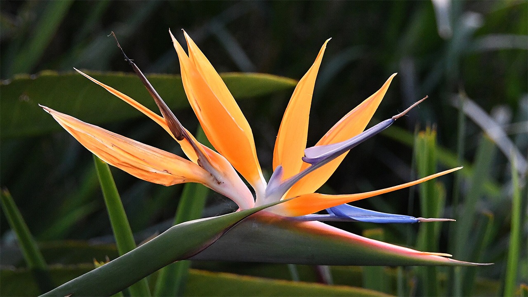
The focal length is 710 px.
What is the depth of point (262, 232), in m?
0.36
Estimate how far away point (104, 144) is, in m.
0.38
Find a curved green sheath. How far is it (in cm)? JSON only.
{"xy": [311, 245], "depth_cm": 35.5}
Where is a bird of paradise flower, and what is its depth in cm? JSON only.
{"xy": [286, 180], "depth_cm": 40.3}
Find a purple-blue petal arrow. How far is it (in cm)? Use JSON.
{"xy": [322, 158], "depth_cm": 37.7}
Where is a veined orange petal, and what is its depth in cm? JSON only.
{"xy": [335, 200], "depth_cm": 37.1}
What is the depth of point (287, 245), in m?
0.36
